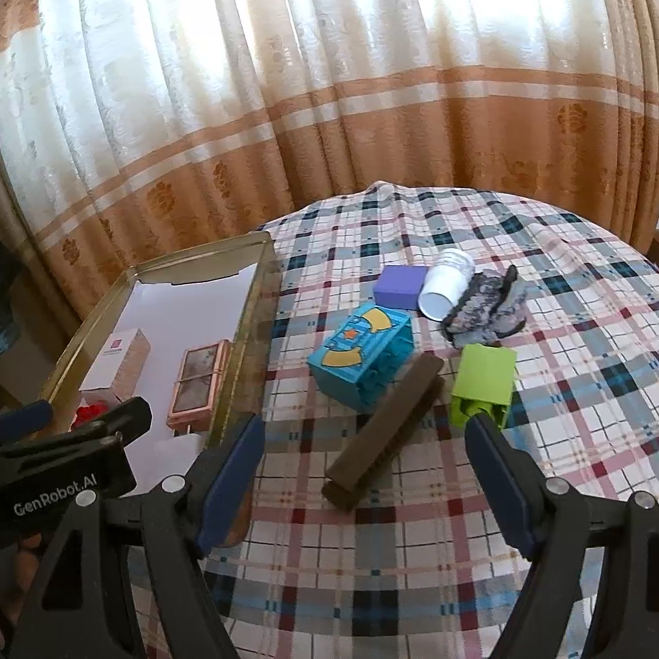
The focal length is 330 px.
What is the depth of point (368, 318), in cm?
21.9
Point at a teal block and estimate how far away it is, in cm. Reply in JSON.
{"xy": [360, 357], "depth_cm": 19.5}
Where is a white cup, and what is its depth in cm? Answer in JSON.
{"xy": [444, 288], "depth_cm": 22.9}
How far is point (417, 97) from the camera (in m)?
0.462
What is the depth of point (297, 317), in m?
0.288
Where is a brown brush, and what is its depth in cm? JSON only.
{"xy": [387, 432], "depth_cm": 16.2}
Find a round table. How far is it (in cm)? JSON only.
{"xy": [603, 389], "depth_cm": 16.6}
